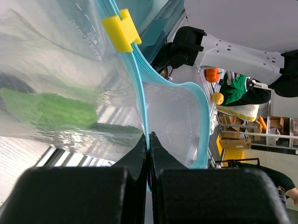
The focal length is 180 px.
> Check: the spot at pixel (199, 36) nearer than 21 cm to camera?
no
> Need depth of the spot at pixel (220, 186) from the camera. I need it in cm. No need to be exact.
3
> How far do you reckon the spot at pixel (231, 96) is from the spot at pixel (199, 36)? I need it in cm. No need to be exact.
113
